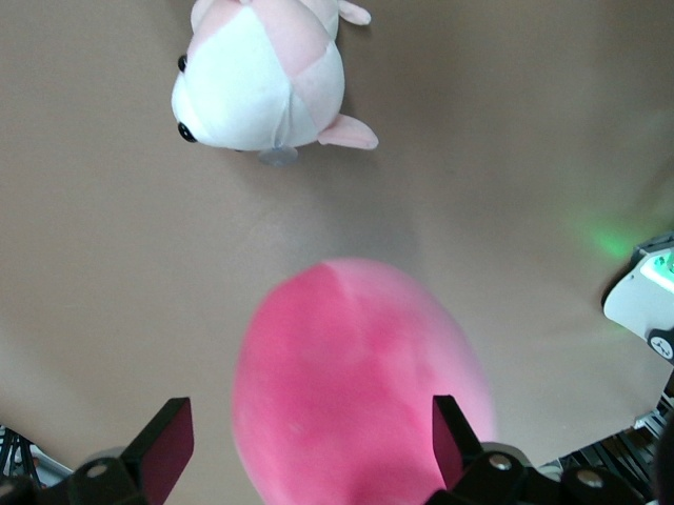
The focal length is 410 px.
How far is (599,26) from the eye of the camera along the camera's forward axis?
1.444 ft

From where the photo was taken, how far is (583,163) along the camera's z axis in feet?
1.786

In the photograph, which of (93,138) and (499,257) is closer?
(93,138)

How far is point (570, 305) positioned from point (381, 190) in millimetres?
465

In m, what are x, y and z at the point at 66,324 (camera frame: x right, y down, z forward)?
(-0.323, 0.084, 0.478)

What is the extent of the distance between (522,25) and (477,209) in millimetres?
216

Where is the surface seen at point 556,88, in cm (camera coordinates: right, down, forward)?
(25.2, -19.2, 46.9)

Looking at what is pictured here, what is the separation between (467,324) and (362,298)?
0.461 meters

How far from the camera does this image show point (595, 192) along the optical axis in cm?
57.9

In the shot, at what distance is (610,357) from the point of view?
87.7cm

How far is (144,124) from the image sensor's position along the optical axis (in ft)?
1.242

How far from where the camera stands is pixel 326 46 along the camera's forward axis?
0.804ft

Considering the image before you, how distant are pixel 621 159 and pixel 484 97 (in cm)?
25.6

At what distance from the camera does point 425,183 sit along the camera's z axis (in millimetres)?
495

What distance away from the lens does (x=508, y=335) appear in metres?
0.722

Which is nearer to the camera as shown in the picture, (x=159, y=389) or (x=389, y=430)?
(x=389, y=430)

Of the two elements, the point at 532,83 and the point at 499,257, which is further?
the point at 499,257
